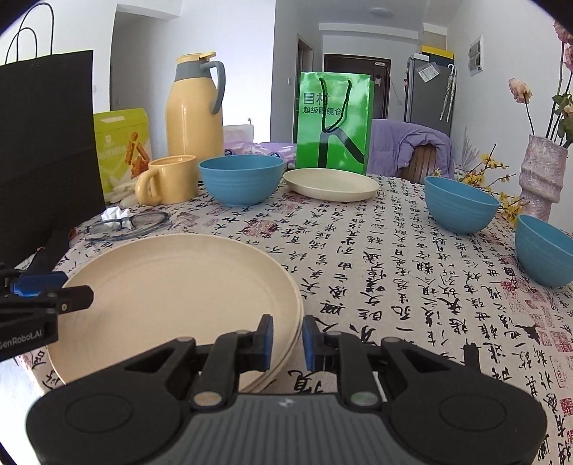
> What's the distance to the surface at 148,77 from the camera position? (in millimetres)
Close to 2670 millimetres.
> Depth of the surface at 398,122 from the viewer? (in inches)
It's 42.4 inches away.
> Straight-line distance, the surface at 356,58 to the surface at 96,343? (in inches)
Looks like 202.6 inches.
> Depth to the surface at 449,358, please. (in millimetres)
Looks like 173 millimetres.
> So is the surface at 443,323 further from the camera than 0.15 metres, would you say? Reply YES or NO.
YES
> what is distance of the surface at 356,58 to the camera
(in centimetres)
It's roughly 359.5 centimetres from the lens.
